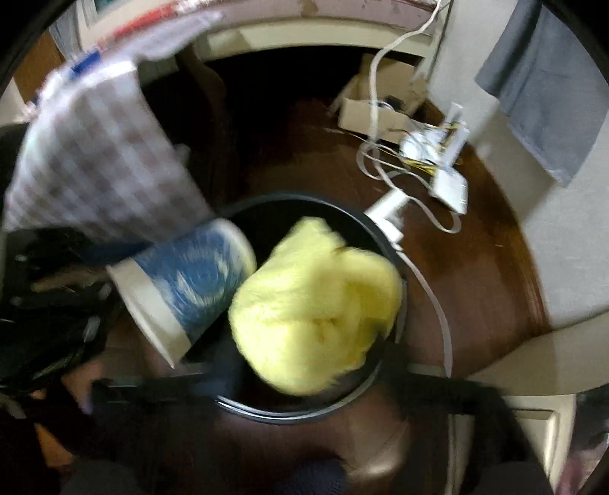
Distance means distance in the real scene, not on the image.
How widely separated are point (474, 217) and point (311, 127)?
57.0 centimetres

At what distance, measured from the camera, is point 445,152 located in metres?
0.541

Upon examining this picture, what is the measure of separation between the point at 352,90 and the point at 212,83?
491 mm

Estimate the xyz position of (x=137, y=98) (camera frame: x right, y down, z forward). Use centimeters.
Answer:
(-10.8, -10.6, 9.2)

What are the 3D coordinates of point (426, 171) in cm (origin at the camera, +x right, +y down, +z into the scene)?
(33.8, -25.7, 56.4)

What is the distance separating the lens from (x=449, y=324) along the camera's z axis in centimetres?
42.7

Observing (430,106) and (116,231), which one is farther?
(430,106)

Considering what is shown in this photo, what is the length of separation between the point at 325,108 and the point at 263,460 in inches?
40.30

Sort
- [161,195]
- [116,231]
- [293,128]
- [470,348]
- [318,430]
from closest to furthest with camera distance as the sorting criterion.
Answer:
[161,195]
[116,231]
[318,430]
[470,348]
[293,128]

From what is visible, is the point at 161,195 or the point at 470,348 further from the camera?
the point at 470,348

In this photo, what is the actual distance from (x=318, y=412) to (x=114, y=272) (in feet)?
0.583

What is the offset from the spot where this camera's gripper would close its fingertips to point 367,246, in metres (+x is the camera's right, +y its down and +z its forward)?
(0.067, -0.054, 0.123)

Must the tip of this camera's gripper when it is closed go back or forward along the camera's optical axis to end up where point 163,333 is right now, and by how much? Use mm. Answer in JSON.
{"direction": "back", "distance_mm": 38}

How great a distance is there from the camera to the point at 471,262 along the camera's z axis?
48.3 cm

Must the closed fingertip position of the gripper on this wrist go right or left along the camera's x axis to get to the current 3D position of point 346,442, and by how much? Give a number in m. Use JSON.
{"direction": "right", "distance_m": 0.075}

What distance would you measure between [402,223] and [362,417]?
435 millimetres

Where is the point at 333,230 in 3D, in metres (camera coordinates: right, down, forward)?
(0.032, -0.038, 0.281)

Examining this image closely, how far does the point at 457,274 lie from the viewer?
0.471 m

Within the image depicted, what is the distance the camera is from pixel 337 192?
0.561 m

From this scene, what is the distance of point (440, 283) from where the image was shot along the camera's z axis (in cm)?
46.2

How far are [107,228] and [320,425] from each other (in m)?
0.458

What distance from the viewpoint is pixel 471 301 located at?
44.5cm

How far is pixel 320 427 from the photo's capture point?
0.359m

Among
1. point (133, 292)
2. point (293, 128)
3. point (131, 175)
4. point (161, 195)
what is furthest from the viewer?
point (293, 128)

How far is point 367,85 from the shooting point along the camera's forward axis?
0.656 meters

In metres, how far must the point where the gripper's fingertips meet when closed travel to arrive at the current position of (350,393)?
0.095

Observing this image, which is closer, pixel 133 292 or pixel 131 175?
pixel 133 292
